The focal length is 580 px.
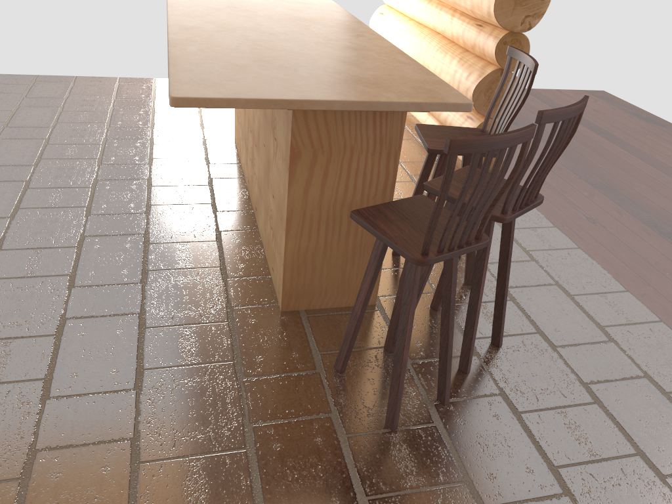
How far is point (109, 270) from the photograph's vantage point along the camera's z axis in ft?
10.8

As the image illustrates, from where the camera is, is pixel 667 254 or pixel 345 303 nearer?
pixel 345 303

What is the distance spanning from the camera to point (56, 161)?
175 inches

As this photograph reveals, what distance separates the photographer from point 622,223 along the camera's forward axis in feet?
14.6

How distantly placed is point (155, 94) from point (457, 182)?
4356mm

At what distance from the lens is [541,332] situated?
125 inches

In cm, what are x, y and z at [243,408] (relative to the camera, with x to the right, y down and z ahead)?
(-40, 67, 251)

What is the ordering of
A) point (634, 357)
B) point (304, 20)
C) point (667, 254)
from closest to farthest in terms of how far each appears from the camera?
1. point (634, 357)
2. point (304, 20)
3. point (667, 254)

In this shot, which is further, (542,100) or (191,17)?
(542,100)

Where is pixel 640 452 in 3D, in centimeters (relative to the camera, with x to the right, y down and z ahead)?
(131, 86, 251)

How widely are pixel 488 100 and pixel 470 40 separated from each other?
0.55 m

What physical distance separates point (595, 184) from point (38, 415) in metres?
4.59

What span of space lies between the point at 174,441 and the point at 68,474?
39 centimetres

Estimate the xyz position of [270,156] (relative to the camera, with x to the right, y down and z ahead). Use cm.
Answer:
(-37, -53, 322)

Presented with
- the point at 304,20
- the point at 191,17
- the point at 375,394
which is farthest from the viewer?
the point at 304,20

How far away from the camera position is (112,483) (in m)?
2.14

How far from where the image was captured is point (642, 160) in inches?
225

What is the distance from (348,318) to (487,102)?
8.43 ft

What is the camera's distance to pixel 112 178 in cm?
428

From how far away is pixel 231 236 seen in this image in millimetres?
3733

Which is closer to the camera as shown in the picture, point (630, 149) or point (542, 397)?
point (542, 397)

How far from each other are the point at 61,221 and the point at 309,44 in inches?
77.0

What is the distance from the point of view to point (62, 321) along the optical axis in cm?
287
